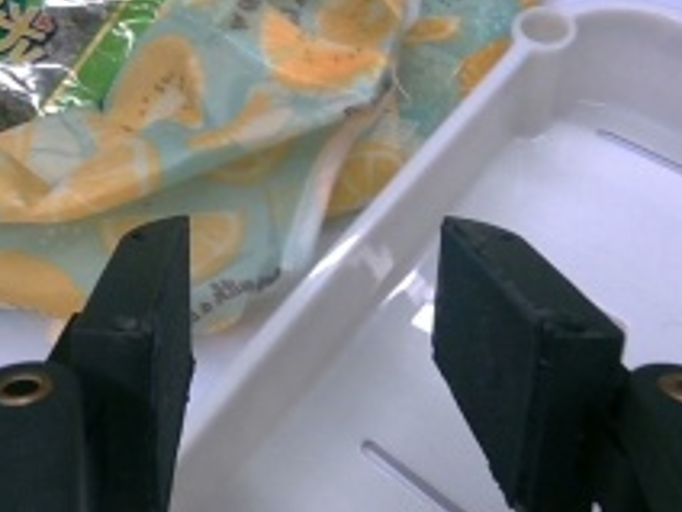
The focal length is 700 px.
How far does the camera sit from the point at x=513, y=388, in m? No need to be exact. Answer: ~0.08 m
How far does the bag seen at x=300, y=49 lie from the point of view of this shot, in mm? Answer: ~185 mm
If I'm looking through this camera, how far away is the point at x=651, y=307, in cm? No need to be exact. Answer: ~19 cm
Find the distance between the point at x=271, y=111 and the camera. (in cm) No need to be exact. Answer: ~17 cm
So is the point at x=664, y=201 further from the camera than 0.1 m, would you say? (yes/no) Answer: Yes
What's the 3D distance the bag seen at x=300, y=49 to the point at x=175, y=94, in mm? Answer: ~36 mm
